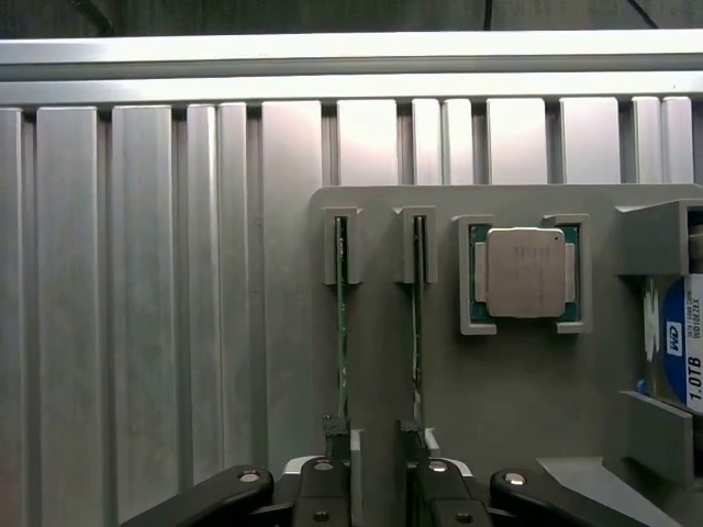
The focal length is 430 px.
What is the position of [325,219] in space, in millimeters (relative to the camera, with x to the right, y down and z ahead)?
(-11, -23, 199)

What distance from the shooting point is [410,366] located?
219mm

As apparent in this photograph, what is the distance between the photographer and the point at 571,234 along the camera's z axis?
0.691 feet

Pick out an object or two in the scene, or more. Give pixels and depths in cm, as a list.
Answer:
- grey holder (516, 384): 22.0 cm
- processor (526, 273): 20.6 cm
- ram (342, 331): 19.7 cm
- bench (144, 276): 22.6 cm

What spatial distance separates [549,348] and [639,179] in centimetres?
10.4

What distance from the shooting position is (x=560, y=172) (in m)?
0.232

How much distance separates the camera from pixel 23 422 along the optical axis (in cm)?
22.4

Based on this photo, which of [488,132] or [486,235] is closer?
[486,235]

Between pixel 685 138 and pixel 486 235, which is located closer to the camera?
pixel 486 235

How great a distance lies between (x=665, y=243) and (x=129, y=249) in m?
0.260

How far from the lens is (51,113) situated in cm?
22.6

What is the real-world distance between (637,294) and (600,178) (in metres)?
0.064

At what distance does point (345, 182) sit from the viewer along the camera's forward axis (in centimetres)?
22.7

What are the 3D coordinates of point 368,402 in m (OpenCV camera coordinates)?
(0.009, 0.068, 0.218)

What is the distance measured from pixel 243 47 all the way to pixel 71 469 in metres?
0.240

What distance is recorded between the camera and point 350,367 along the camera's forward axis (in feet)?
0.719

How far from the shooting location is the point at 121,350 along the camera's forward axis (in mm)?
225
